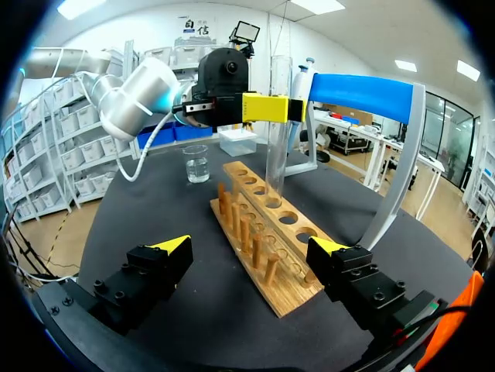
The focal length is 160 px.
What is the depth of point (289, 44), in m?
2.06
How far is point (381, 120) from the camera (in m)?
3.68
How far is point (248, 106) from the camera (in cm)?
12.8
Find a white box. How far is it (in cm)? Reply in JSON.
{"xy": [237, 139], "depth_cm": 53.3}
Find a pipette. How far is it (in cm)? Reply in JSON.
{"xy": [302, 81], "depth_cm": 27.7}
